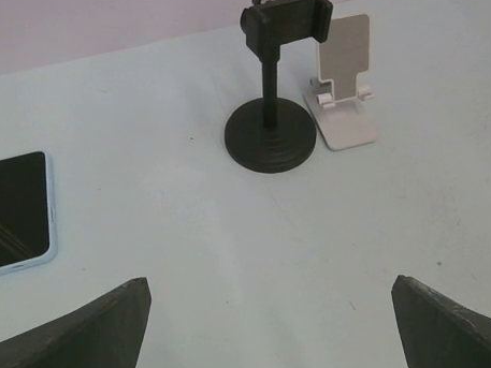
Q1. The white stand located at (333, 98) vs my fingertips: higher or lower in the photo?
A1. higher

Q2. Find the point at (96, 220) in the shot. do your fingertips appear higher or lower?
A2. lower

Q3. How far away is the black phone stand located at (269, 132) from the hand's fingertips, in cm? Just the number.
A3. 37.2

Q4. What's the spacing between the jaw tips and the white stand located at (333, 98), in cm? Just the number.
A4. 39.3

